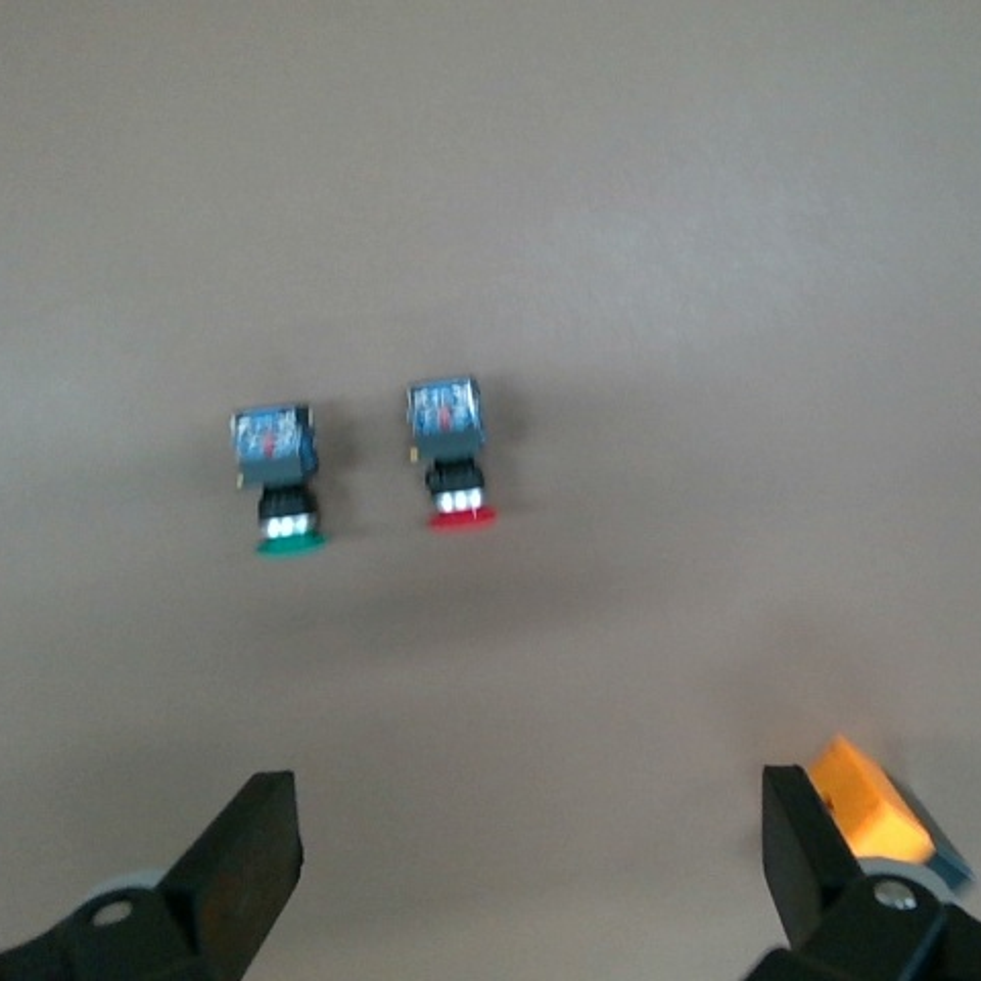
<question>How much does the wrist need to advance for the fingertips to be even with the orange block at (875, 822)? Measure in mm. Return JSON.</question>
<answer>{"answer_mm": 222}</answer>
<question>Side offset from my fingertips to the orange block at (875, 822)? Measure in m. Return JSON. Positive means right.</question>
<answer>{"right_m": 0.162}</answer>
